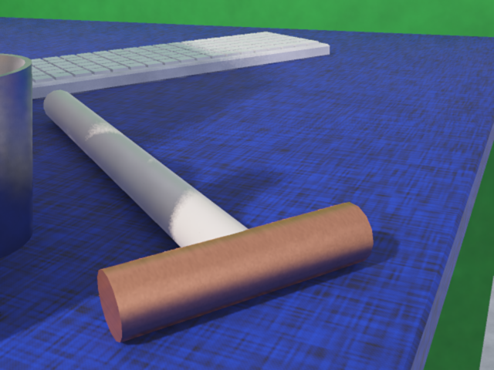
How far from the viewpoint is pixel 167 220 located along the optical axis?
0.272 m

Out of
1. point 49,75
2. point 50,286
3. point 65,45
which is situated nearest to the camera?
point 50,286

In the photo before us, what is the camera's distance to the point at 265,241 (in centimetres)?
23.2

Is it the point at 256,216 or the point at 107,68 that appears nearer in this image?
the point at 256,216

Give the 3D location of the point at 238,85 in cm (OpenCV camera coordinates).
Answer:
(-0.9, -9.8, 59.2)

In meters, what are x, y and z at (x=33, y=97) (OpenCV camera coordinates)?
(-0.196, -0.081, 0.553)

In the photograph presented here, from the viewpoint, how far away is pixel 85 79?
0.576 metres

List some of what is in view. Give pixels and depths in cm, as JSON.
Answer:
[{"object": "keyboard", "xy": [167, 62], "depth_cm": 62.7}]

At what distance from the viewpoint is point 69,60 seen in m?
0.648

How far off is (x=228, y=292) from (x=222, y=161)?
0.177 m

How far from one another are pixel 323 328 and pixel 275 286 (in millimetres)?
26

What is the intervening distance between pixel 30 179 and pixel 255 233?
0.389ft

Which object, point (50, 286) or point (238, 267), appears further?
point (50, 286)

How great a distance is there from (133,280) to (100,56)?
51.2cm

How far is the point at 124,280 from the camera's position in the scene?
0.208 meters

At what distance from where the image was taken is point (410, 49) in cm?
75.9

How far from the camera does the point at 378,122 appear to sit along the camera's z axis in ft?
1.528

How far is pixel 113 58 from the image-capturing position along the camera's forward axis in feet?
2.141
